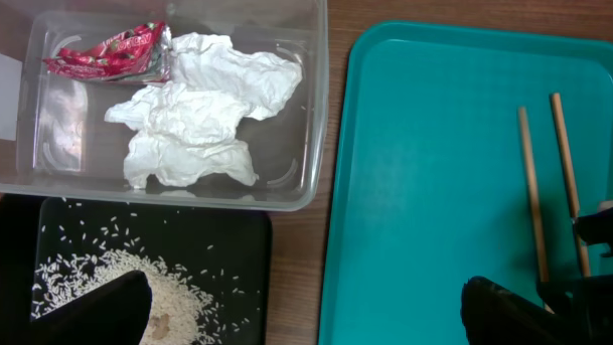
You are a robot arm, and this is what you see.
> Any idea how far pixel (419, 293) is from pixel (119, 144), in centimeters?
35.8
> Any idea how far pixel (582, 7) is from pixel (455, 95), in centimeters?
17.3
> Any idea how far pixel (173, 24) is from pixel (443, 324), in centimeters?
42.5
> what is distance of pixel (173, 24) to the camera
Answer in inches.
13.4
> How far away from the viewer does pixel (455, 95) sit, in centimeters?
35.2
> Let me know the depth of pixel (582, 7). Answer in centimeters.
35.6
